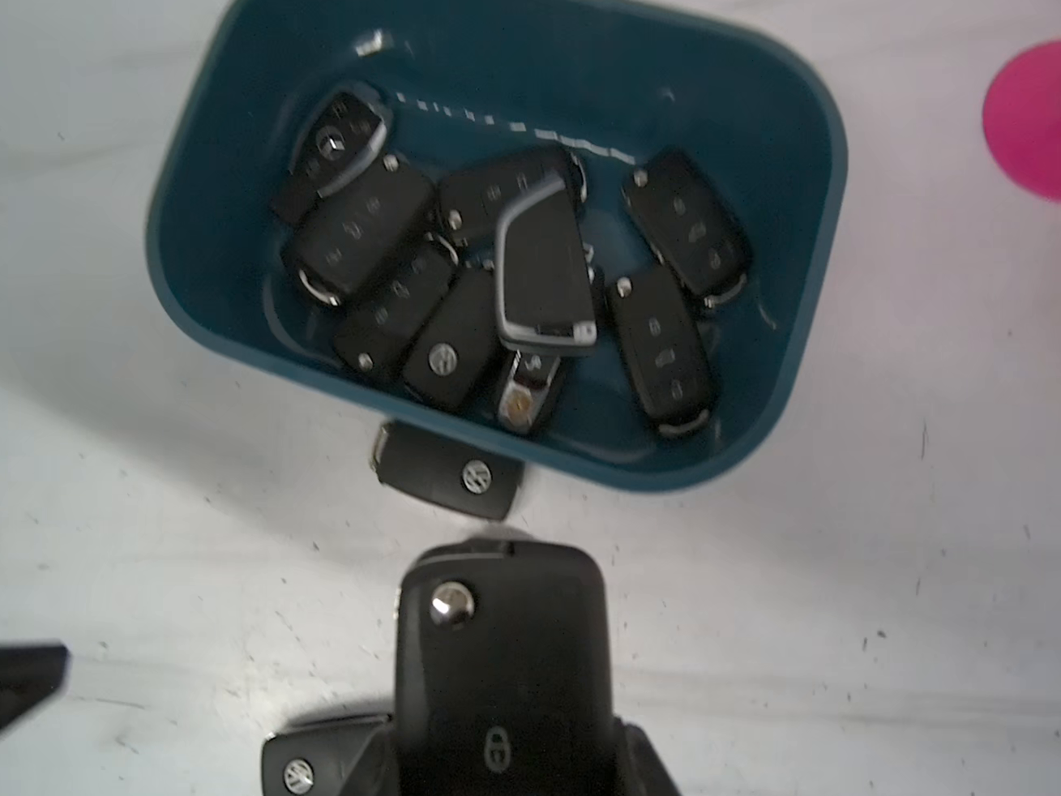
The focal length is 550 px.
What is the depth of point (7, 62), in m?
0.302
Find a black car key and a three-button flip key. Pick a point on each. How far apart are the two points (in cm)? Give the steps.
Black car key: pixel (691, 231), depth ≈ 24.2 cm
Three-button flip key: pixel (475, 194), depth ≈ 25.0 cm
Offset across the image ≈ 9.9 cm
Depth offset = 25.0 − 24.2 = 0.8 cm
Straight-line distance = √(offset across the image² + depth offset²) = √(9.9² + 0.8²) = 9.9 cm
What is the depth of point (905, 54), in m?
0.265
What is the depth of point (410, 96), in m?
0.269
